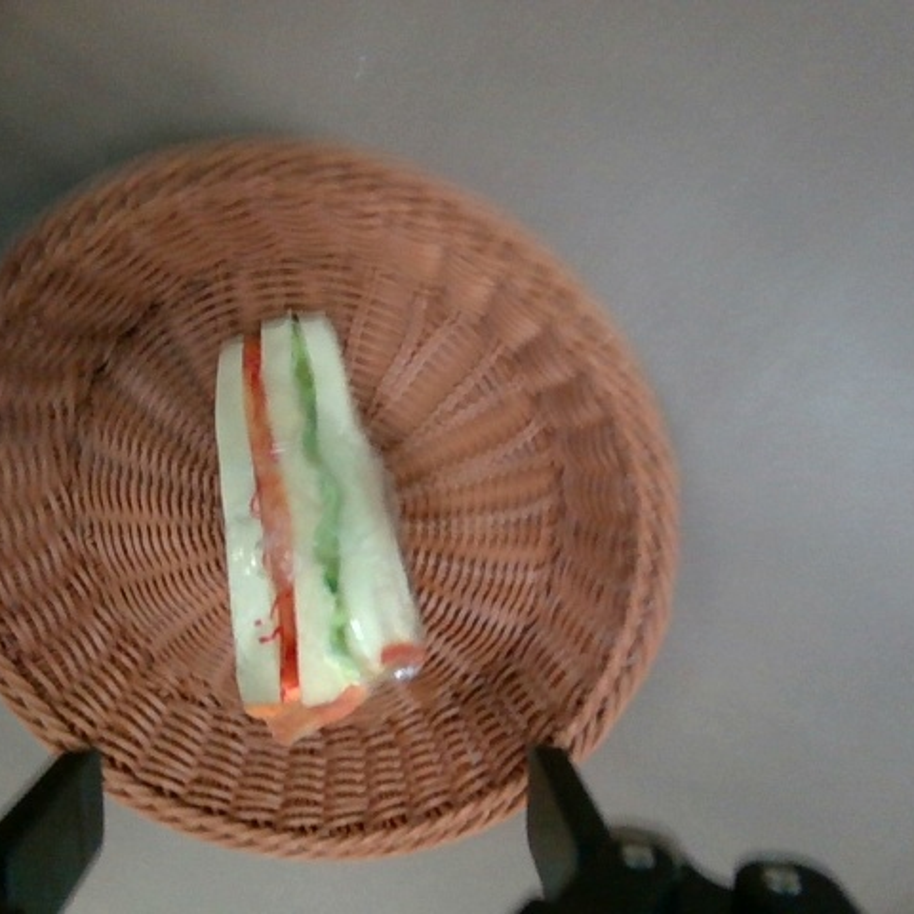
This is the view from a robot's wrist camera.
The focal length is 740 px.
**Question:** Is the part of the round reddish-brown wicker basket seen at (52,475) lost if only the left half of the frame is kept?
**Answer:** No

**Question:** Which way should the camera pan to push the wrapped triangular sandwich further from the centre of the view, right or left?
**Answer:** Right

